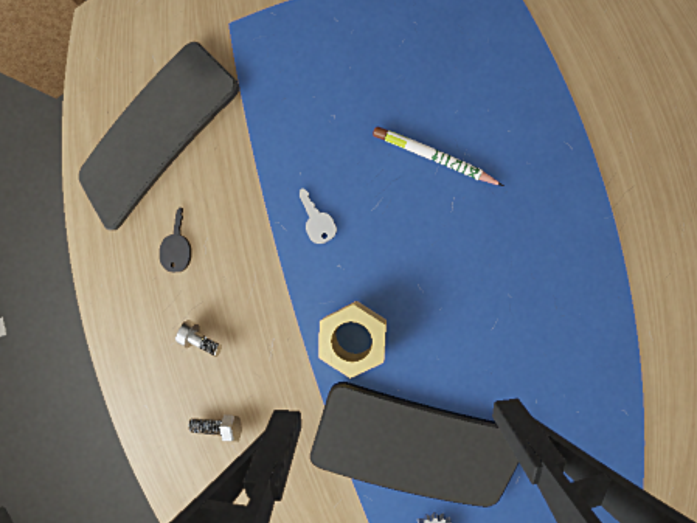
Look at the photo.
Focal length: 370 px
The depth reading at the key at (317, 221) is 230 mm.
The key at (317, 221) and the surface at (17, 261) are 1717 mm apart.
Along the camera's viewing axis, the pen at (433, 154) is 217 mm out.
